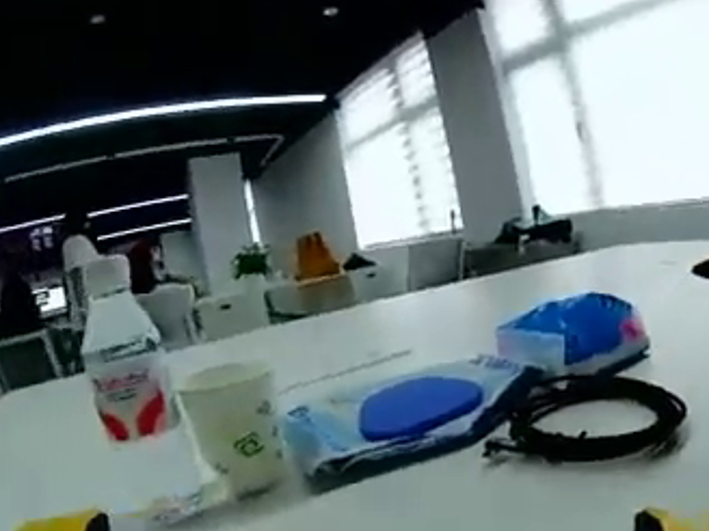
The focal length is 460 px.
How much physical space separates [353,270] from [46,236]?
2.588 meters

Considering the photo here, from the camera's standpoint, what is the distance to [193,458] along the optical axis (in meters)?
0.280

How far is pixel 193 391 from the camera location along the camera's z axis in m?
0.280

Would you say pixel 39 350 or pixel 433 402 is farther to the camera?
pixel 39 350

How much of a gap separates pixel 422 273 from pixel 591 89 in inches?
69.45

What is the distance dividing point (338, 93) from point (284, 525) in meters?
5.606

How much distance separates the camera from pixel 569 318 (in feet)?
1.270

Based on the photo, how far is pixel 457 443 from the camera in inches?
12.38

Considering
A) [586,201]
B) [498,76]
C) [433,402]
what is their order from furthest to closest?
[498,76]
[586,201]
[433,402]

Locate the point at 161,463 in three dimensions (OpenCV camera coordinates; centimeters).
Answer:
(-12.6, 12.3, 25.6)

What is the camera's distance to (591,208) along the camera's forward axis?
273.0 centimetres

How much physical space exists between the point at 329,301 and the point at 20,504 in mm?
3429

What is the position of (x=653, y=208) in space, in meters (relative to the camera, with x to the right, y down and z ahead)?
(1.740, -0.375, 2.266)

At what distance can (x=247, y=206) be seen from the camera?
620.5 centimetres

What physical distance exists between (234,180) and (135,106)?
86.27 inches

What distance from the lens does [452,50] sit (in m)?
3.609

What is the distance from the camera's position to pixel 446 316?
878 mm

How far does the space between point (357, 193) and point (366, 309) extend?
431.6 cm

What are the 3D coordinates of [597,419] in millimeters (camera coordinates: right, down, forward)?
(181, 113, 293)

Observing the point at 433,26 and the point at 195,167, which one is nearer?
the point at 433,26

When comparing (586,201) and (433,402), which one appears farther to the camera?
(586,201)

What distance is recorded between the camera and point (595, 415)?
302mm

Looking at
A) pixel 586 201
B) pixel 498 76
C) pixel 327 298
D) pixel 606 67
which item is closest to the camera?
pixel 606 67
